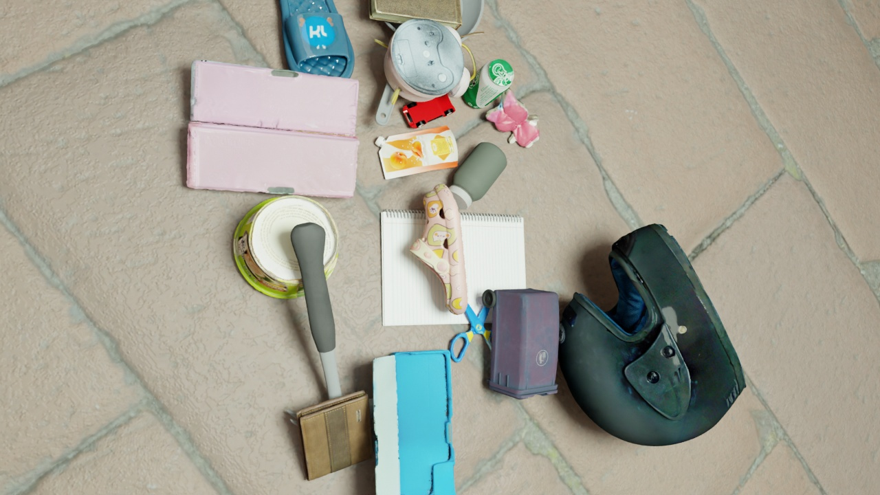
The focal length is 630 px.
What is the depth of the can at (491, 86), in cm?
101.3
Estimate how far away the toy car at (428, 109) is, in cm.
101.2
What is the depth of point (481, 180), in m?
0.977
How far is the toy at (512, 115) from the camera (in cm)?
106.0
